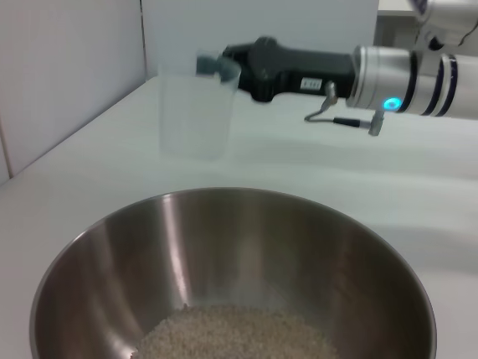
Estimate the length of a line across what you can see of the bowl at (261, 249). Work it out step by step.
Real span: about 21.4 cm
Edge pixels: (46, 273), (413, 273)
Span in the image = 413 - 46 = 367 px
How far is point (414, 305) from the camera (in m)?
0.289
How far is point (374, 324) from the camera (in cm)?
32.5
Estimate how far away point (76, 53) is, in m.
0.685
